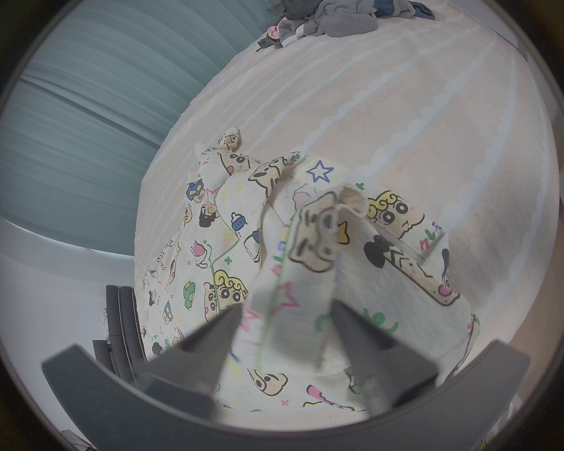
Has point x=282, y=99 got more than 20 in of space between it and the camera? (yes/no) no
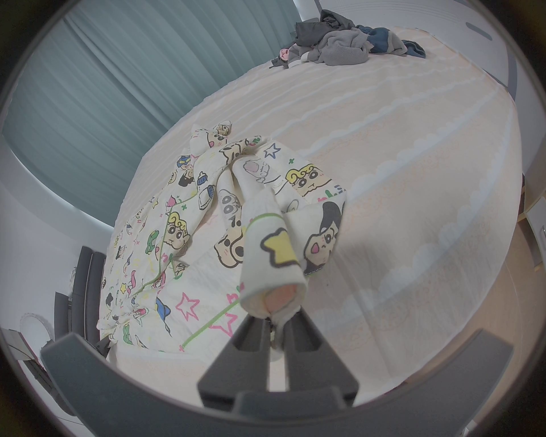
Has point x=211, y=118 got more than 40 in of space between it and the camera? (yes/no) no
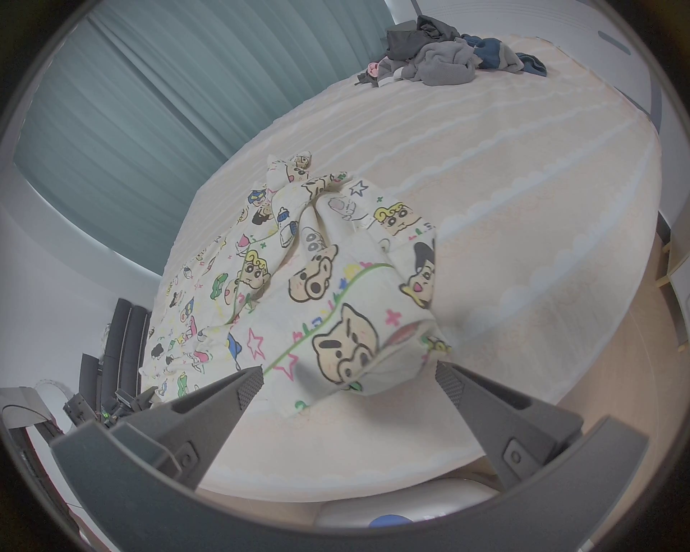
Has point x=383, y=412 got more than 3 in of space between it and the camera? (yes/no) yes
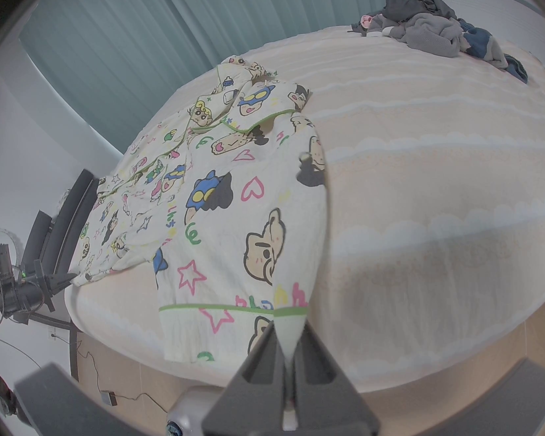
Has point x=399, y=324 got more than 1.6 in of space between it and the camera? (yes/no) yes
